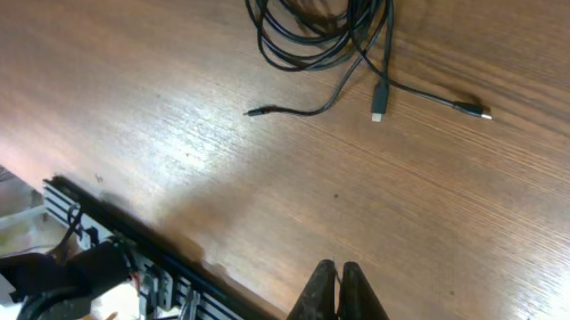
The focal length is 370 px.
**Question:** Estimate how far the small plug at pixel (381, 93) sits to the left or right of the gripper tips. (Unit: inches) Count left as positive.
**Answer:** -1.3

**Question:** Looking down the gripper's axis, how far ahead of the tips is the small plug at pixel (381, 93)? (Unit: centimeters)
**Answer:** 22.7

